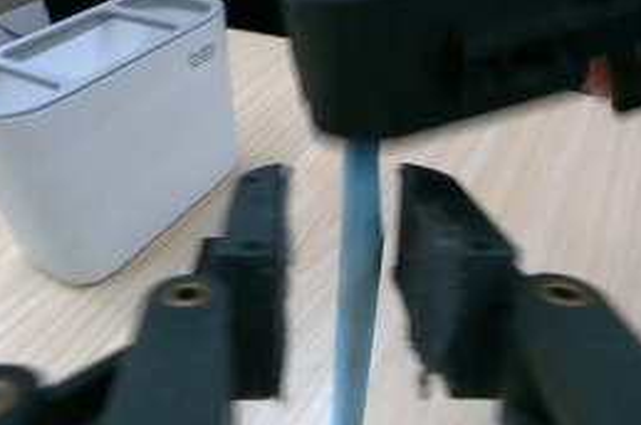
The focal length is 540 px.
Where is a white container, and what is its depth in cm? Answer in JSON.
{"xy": [90, 109], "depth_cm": 24.2}
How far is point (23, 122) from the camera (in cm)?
22.2
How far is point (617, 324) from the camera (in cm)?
7.4
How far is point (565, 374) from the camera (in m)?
0.065
